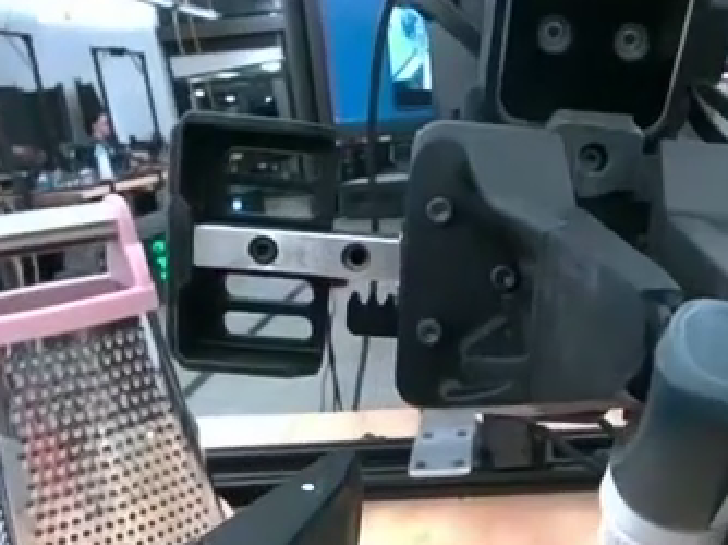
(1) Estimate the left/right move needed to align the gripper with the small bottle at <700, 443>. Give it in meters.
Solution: 0.017m right
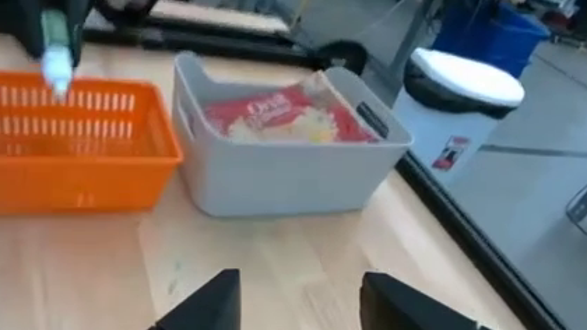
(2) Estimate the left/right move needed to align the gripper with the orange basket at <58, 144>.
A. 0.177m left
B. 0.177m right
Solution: A
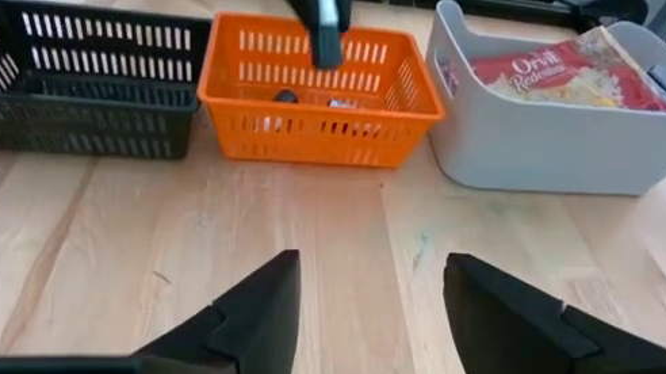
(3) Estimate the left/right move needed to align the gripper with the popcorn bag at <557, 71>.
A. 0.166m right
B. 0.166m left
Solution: A
